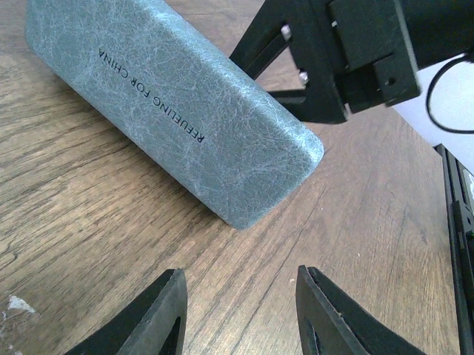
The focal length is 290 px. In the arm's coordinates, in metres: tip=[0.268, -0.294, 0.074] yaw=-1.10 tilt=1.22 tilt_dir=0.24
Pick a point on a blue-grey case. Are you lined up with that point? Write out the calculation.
Blue-grey case: at (132, 57)
Going straight down, the gripper lands at: (171, 329)
Error right in the image ≈ -0.059 m
Error up in the image ≈ 0.093 m
Image right, in the arm's axes = (cos(yaw), sin(yaw)) = (cos(-1.10), sin(-1.10)) = (0.454, -0.891)
Image up, in the arm's axes = (-sin(yaw), cos(yaw)) = (0.891, 0.454)
Move = error right × image right + error up × image up = -0.059 × (0.454, -0.891) + 0.093 × (0.891, 0.454) = (0.056, 0.095) m
Goal = tip + move = (0.268, -0.294) + (0.056, 0.095) = (0.324, -0.199) m
Length of the move = √(0.056² + 0.095²) = 0.110 m
Lined up (within 0.02 m)? 0.110 ≥ 0.02, so no
